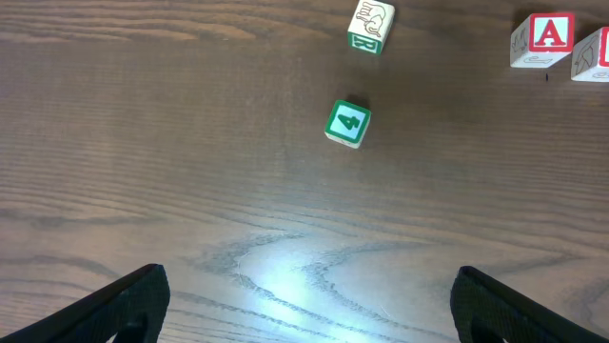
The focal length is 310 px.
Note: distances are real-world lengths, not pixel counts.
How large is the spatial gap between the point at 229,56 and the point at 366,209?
0.641ft

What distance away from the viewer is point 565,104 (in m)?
0.251

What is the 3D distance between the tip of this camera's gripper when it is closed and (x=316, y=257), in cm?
18.8

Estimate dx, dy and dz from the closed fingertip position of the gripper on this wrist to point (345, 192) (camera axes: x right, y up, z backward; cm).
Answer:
(3.6, 1.5, -18.1)

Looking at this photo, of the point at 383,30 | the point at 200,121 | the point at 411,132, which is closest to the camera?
the point at 383,30

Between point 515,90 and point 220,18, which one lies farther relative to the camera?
point 220,18

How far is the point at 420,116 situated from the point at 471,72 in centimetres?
5.7

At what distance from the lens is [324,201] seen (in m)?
0.279

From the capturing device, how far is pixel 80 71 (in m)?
0.328

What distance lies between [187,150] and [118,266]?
0.138 m

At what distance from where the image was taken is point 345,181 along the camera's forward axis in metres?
0.277

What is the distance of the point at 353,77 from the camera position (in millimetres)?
280

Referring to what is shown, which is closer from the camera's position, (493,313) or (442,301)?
(493,313)

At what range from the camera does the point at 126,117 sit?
31.6cm

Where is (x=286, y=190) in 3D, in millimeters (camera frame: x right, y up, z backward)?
(-18, -17, -286)

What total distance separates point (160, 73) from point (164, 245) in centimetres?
17.2

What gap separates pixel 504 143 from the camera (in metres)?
0.257

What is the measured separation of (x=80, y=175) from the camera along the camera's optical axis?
0.322 metres

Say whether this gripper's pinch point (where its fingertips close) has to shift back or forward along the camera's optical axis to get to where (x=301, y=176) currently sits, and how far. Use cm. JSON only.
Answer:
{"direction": "forward", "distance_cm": 18.9}

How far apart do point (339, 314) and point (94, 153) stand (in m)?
0.293

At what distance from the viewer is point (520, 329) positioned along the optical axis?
66 mm

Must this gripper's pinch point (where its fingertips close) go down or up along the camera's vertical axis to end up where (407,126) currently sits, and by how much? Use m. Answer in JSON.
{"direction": "up", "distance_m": 0.074}

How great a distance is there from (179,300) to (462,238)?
26.6 centimetres

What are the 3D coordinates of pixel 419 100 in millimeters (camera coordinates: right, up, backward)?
(98, 62, -270)

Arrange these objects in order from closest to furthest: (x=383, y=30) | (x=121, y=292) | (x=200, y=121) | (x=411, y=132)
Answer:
1. (x=121, y=292)
2. (x=383, y=30)
3. (x=411, y=132)
4. (x=200, y=121)

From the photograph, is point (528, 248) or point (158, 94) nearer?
point (528, 248)

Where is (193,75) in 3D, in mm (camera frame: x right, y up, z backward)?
(-113, 95, -306)
